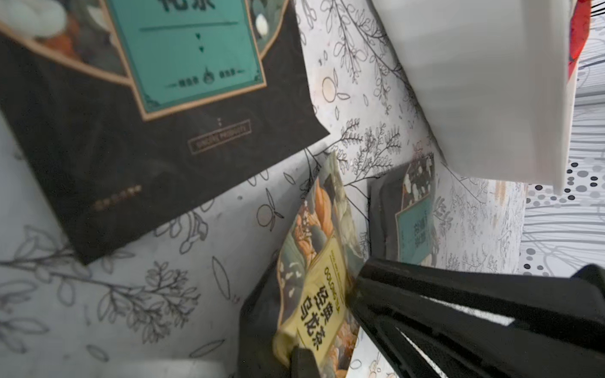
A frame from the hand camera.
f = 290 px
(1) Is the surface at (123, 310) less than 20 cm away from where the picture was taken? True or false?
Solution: true
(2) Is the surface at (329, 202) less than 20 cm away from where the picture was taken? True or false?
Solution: true
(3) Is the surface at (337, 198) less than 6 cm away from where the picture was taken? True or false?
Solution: false
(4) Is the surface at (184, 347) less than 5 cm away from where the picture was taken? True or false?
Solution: false
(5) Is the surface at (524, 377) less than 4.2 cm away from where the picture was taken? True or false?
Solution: false
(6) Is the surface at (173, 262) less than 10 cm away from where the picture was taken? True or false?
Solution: true
